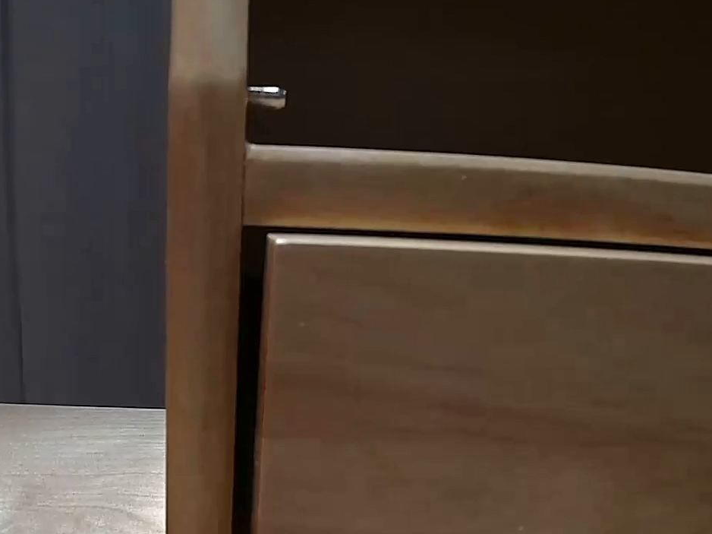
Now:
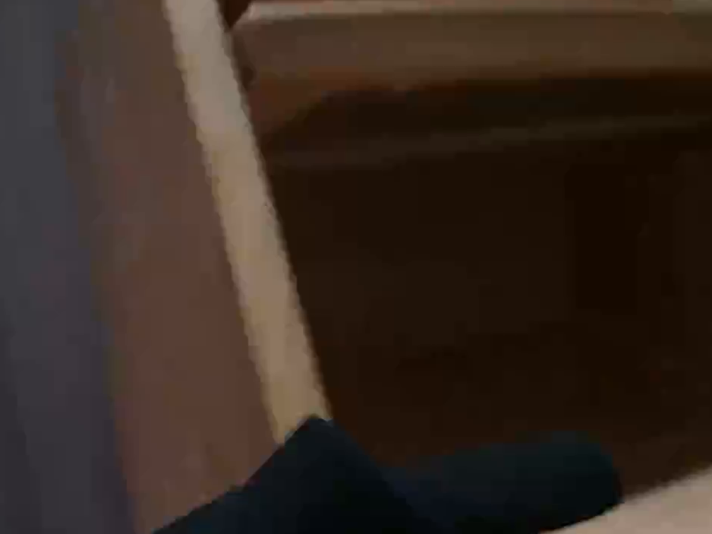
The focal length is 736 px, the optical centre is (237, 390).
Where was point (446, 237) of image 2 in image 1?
[621, 48]
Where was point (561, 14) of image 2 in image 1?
out of view
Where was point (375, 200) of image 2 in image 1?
out of view
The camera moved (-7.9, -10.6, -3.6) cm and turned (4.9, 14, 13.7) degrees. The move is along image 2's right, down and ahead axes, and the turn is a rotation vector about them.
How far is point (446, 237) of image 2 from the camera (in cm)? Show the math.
In image 1: (621, 48)
Lens distortion: too large to triangulate
Depth by eye ≈ 55.1 cm
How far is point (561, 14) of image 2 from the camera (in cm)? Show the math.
In image 1: out of view, so can't triangulate
Depth by eye ≈ 20.1 cm
